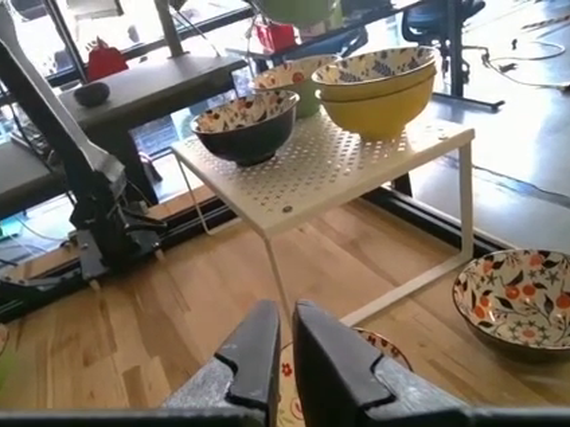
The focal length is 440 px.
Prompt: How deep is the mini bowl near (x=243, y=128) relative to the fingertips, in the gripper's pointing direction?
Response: roughly 34.6 cm

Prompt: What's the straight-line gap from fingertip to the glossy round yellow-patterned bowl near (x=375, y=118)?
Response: roughly 35.1 cm

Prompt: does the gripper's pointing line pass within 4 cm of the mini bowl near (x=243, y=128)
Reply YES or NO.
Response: YES

